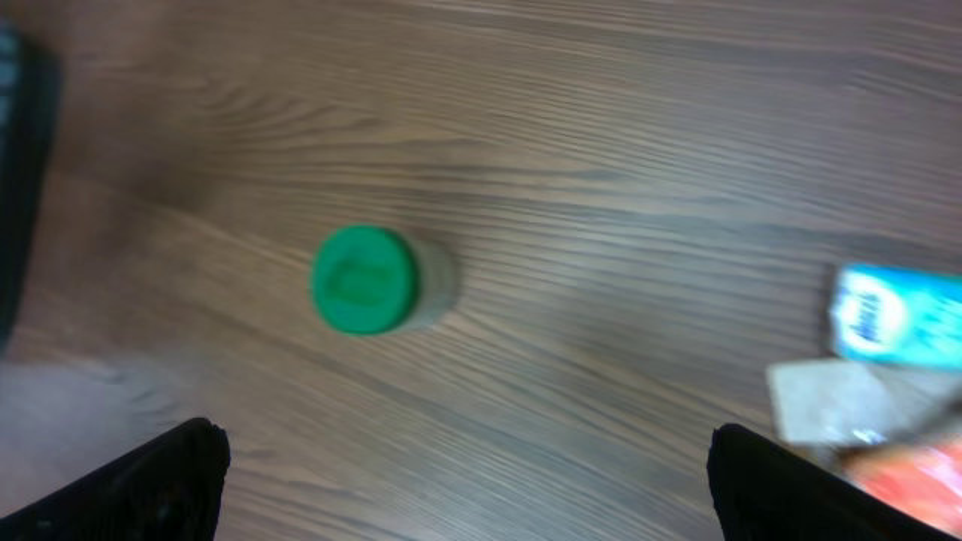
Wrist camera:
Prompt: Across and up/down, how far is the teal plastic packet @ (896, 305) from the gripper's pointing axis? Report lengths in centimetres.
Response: Right: 22 cm, then down: 5 cm

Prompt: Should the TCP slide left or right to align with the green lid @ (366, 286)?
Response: Left

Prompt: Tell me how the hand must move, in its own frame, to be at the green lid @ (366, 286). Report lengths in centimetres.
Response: Left: 7 cm, then down: 6 cm, then forward: 18 cm

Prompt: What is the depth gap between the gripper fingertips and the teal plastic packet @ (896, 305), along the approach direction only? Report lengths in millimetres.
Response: 149 mm

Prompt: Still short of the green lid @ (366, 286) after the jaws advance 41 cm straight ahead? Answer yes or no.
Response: No

